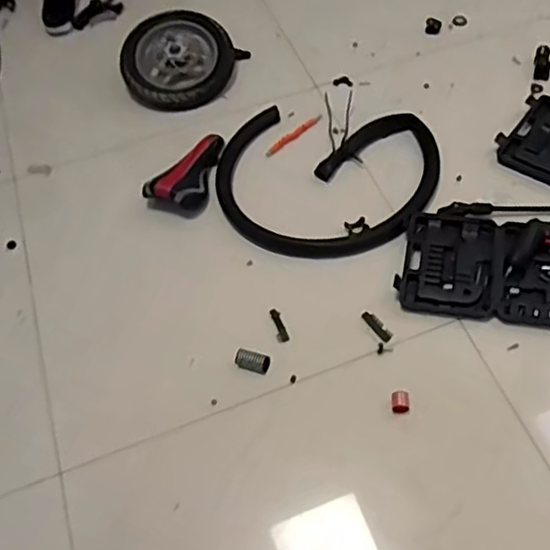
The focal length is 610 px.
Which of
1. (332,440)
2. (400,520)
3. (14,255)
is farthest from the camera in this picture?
(14,255)

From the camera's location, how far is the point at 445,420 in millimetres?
1058

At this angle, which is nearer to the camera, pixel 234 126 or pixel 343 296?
pixel 343 296

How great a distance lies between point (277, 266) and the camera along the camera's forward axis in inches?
51.90

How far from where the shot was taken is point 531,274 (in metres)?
1.191

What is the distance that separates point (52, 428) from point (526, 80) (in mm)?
1355

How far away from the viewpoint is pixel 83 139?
5.358ft

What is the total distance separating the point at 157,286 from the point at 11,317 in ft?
1.007

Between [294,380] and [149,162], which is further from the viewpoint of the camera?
[149,162]

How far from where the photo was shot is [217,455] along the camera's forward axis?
1091mm

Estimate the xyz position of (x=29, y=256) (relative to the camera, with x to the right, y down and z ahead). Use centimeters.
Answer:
(-53.4, -3.4, 142.9)

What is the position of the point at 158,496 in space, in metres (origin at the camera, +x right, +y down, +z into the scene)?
(-0.197, 0.388, 1.065)

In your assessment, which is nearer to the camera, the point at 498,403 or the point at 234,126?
the point at 498,403

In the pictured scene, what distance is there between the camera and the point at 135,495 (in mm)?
1073

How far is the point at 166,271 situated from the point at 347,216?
41.0 cm

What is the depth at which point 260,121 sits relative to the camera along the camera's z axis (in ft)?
5.103

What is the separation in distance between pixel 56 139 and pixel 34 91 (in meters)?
0.217

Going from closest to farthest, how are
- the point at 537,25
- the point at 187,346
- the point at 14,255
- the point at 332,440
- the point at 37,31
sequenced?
the point at 332,440
the point at 187,346
the point at 14,255
the point at 537,25
the point at 37,31

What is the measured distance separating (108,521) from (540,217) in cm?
102.4

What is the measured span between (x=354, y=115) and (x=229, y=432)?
33.29 inches

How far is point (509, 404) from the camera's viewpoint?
3.447 ft

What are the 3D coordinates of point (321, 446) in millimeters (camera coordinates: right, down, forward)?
(87, 309, 1071)

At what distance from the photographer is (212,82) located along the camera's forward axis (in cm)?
164.0
